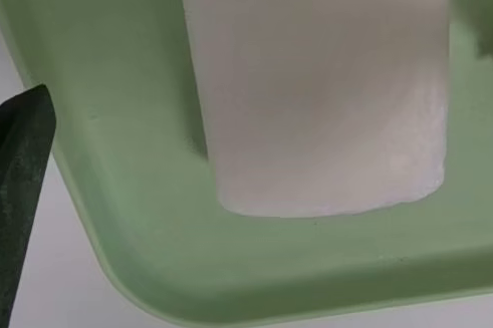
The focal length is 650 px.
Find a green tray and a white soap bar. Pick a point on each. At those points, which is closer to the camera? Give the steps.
Green tray: pixel (88, 66), depth ≈ 17.9 cm
White soap bar: pixel (312, 32), depth ≈ 14.3 cm
Compare the depths: 14.3 < 17.9
Answer: white soap bar
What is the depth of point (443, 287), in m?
0.196
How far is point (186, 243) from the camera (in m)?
0.203
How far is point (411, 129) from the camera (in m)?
0.152
